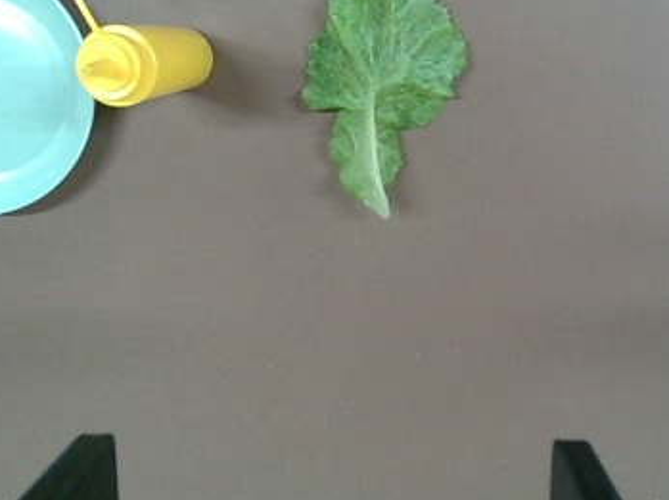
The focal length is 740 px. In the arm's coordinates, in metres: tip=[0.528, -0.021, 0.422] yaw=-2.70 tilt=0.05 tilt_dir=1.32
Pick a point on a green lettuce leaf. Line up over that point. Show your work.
Green lettuce leaf: at (382, 77)
Going straight down, the gripper lands at: (389, 180)
Error right in the picture ≈ -0.004 m
Error up in the picture ≈ 0.078 m
Picture right, in the arm's axes = (cos(yaw), sin(yaw)) = (cos(-2.70), sin(-2.70)) = (-0.904, -0.427)
Picture up, in the arm's axes = (-sin(yaw), cos(yaw)) = (0.427, -0.904)
Move = error right × picture right + error up × picture up = -0.004 × (-0.904, -0.427) + 0.078 × (0.427, -0.904) = (0.037, -0.069) m
Target = tip + move = (0.528, -0.021) + (0.037, -0.069) = (0.565, -0.090) m
Distance to move = √(0.037² + (-0.069)²) = 0.078 m
Already lined up (within 0.02 m)? 0.078 ≥ 0.02, so no
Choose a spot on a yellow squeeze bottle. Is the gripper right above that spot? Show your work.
Yellow squeeze bottle: at (146, 68)
Going straight down, the gripper lands at: (389, 180)
Error right in the picture ≈ -0.137 m
Error up in the picture ≈ 0.088 m
Picture right, in the arm's axes = (cos(yaw), sin(yaw)) = (cos(-2.70), sin(-2.70)) = (-0.904, -0.427)
Picture up, in the arm's axes = (-sin(yaw), cos(yaw)) = (0.427, -0.904)
Move = error right × picture right + error up × picture up = -0.137 × (-0.904, -0.427) + 0.088 × (0.427, -0.904) = (0.161, -0.021) m
Target = tip + move = (0.528, -0.021) + (0.161, -0.021) = (0.689, -0.042) m
Distance to move = √(0.161² + (-0.021)²) = 0.162 m
Lined up (within 0.02 m)? 0.162 ≥ 0.02, so no
